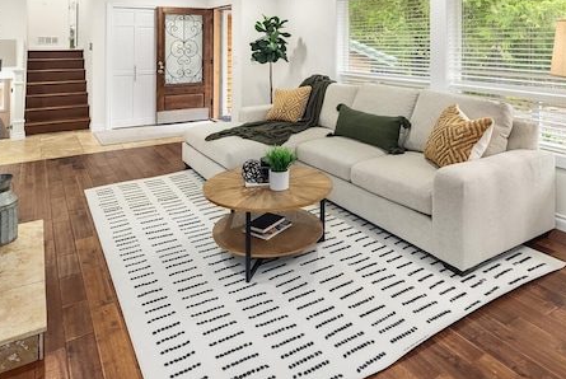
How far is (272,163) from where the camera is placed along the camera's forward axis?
2.78 metres

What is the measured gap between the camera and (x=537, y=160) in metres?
2.93

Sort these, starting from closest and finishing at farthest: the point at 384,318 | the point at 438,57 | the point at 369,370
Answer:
the point at 369,370
the point at 384,318
the point at 438,57

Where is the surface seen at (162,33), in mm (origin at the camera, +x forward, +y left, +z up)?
(7888, 2076, 2678)

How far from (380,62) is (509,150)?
7.55ft

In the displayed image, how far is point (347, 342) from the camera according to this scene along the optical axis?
2.05 metres

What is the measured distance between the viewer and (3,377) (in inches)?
73.9

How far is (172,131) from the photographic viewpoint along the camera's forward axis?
7424 mm

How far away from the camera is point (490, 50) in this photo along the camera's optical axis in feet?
12.3

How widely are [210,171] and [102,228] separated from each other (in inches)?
50.9

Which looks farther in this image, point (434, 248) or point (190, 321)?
point (434, 248)

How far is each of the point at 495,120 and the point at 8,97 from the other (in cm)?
901

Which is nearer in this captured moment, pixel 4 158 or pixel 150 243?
pixel 150 243

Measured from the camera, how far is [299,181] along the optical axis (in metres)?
3.00

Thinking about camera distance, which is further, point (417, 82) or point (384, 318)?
point (417, 82)

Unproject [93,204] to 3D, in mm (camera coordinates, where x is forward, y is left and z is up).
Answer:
(4022, 1679, -134)

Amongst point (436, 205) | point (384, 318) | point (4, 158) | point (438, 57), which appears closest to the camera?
point (384, 318)

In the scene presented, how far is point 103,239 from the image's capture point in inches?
128

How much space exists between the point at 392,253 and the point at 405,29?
9.03 feet

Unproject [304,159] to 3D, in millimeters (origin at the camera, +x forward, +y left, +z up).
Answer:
(4185, -205, 276)

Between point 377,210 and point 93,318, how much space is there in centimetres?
198

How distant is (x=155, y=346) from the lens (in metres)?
2.05

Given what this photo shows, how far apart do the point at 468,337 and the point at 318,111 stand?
11.0 ft
